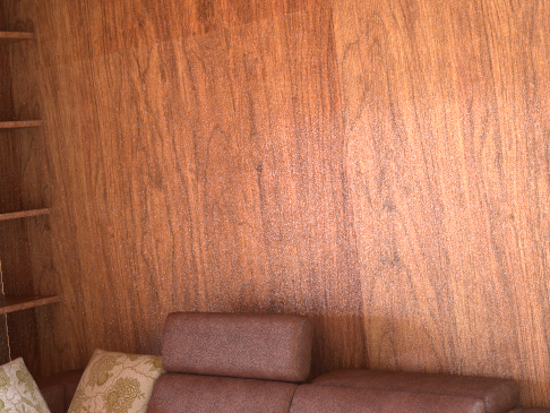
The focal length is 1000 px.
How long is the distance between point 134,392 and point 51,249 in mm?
1010

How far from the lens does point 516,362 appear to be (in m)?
2.99

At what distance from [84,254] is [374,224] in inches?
58.1

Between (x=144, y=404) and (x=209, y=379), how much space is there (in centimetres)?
30

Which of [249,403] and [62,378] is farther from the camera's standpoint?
[62,378]

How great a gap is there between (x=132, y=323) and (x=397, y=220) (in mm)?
1356

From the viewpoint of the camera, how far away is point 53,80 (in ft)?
13.9

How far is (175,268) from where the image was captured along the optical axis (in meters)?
3.87

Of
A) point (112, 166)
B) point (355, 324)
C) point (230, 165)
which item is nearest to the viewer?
point (355, 324)

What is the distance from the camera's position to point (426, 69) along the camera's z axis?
121 inches

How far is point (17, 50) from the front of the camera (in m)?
4.37

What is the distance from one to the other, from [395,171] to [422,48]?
40 cm

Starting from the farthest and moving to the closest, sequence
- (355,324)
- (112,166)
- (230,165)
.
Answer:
(112,166)
(230,165)
(355,324)

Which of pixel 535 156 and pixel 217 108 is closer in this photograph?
pixel 535 156

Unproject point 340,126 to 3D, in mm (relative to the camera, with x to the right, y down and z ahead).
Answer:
(215, -266, 3304)

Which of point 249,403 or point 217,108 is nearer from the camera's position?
point 249,403

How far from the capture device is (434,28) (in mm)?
3041

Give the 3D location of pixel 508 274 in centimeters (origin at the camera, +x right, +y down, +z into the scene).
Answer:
(69, 20, 297)

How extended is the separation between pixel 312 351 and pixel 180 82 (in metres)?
1.11

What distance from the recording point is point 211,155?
12.1 feet

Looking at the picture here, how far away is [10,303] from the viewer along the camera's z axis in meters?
4.21

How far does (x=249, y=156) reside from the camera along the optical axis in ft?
11.7

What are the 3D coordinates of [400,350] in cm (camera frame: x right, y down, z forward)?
(40, 46, 325)
